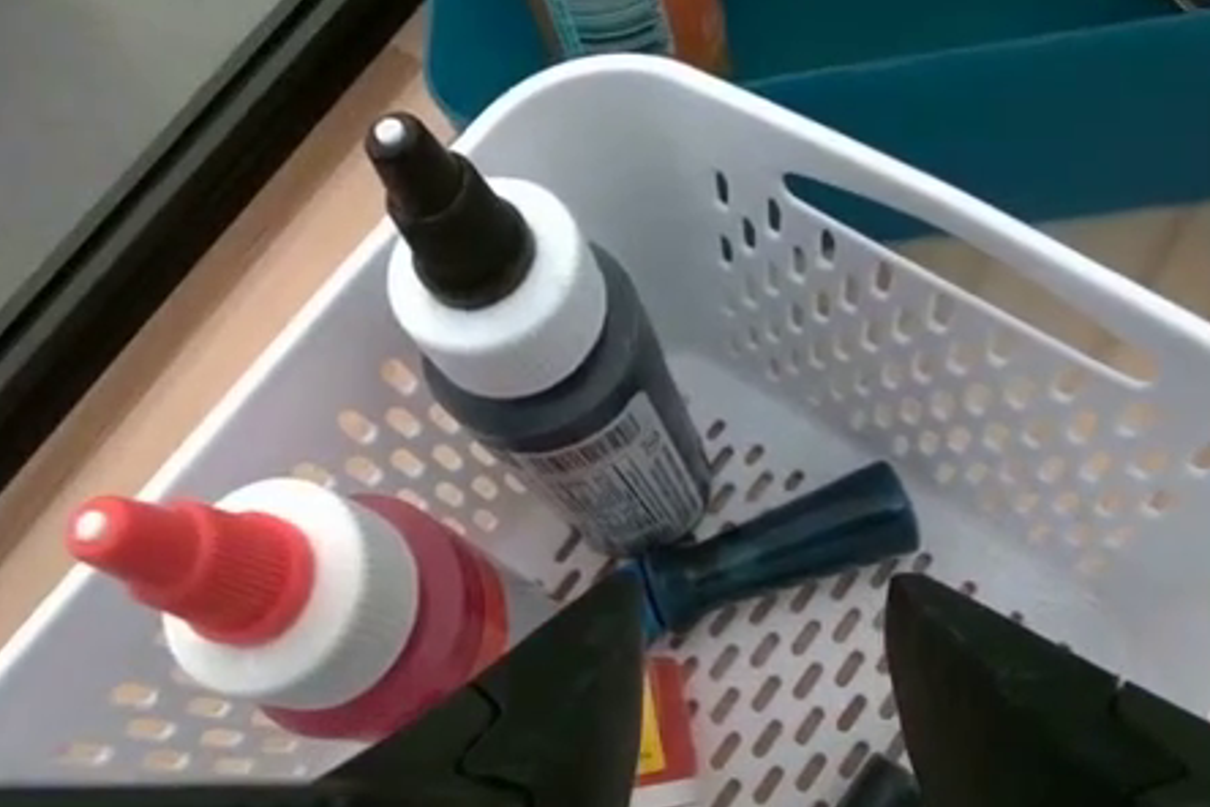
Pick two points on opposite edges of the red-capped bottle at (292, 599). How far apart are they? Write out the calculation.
True span ≈ 2.6 cm
Endpoints: (242, 699), (345, 498)
Span in pixels = √((345 - 242)² + (699 - 498)²) = 226 px
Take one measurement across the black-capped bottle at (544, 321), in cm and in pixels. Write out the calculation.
True span ≈ 3.3 cm
Endpoints: (425, 379), (629, 281)
Span in pixels = √((629 - 425)² + (379 - 281)²) = 226 px
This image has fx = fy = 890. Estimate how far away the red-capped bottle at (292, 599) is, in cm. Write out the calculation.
Depth = focal length × true span / span in pixels = 890 × 2.6 / 226 = 10.2 cm
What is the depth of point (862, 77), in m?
0.158
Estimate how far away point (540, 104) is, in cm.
14.1
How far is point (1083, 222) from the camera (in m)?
0.213
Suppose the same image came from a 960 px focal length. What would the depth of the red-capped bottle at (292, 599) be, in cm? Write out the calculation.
Depth = focal length × true span / span in pixels = 960 × 2.6 / 226 = 11.0 cm
